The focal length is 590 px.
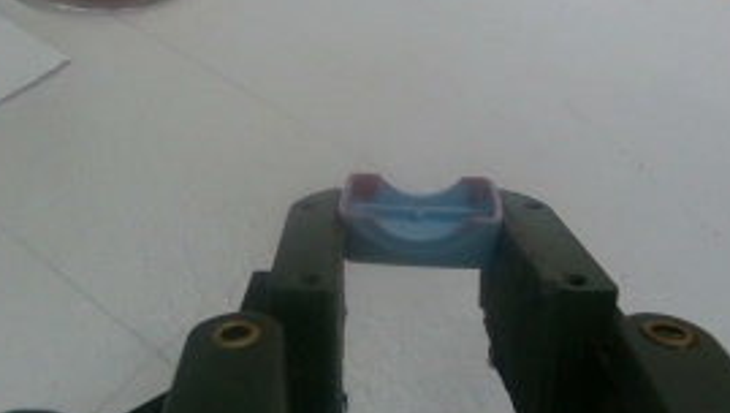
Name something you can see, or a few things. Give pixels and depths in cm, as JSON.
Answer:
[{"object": "blue cap", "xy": [419, 218], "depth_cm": 8.3}]

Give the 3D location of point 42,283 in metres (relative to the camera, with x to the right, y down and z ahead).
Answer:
(-0.083, 0.020, 0.150)

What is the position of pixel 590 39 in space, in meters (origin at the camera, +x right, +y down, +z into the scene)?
(0.107, -0.079, 0.280)

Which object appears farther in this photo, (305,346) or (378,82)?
(378,82)

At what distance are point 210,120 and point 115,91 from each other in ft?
0.12

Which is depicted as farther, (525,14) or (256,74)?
(525,14)

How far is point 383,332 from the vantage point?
0.16m

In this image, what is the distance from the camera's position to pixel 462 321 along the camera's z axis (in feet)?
0.54

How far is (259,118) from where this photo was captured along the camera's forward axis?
20.5cm

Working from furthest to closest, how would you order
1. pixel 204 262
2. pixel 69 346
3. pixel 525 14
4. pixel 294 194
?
1. pixel 525 14
2. pixel 294 194
3. pixel 204 262
4. pixel 69 346

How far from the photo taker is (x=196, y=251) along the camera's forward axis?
0.16m

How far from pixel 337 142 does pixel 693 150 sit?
144 millimetres

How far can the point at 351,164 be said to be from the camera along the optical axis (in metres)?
0.20

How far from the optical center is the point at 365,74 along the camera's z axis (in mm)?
232

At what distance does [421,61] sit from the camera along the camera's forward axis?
9.60 inches

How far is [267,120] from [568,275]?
149 mm

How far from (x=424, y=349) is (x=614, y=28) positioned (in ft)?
0.70

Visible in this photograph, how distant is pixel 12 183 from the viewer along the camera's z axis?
6.62 inches
